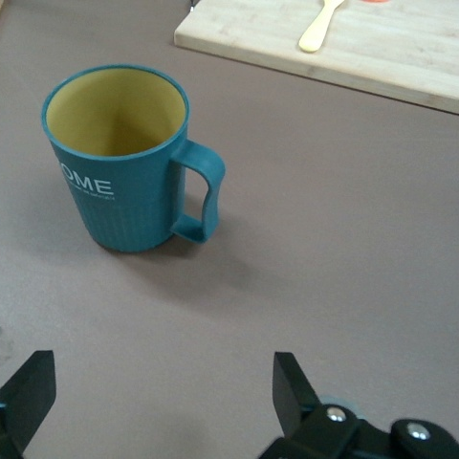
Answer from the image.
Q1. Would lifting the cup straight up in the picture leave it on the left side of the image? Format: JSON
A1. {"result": "yes"}

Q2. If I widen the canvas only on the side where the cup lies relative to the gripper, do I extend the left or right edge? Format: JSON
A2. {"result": "left"}

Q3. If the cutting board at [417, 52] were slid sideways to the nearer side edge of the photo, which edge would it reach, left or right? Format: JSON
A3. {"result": "right"}

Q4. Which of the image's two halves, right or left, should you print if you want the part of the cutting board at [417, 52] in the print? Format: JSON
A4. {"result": "right"}

